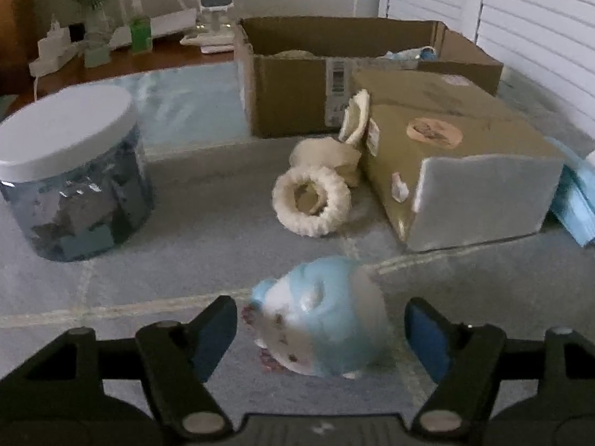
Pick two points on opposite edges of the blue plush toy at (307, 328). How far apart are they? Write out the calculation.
Physical size ≈ 4.5 cm
Edges: (263, 349), (382, 295)
Size in pixels = √((382 - 263)² + (349 - 295)²) = 131 px
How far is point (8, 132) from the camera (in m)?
0.180
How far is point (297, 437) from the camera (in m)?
0.056
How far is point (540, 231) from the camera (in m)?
0.230
